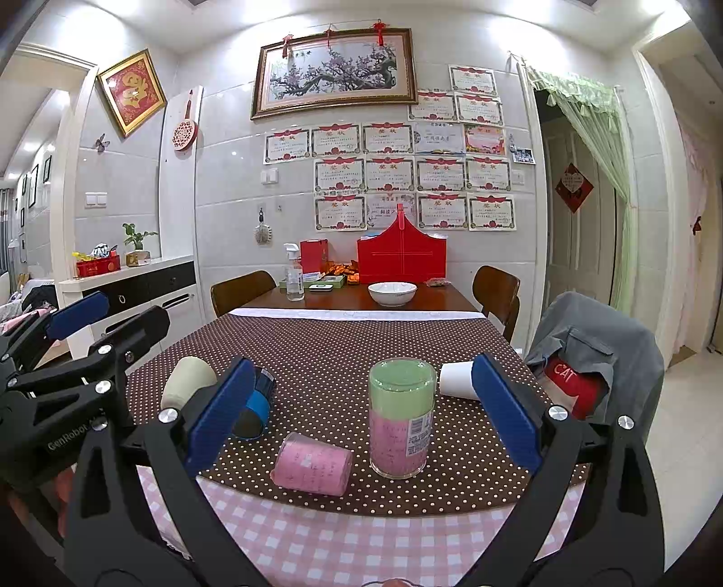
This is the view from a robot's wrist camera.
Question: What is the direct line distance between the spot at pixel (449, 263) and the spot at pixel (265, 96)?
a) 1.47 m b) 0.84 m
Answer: a

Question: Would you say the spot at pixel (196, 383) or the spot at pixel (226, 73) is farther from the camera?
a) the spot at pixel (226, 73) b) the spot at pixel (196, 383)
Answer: a

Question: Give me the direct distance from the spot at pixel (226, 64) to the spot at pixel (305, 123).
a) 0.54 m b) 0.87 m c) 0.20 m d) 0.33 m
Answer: b

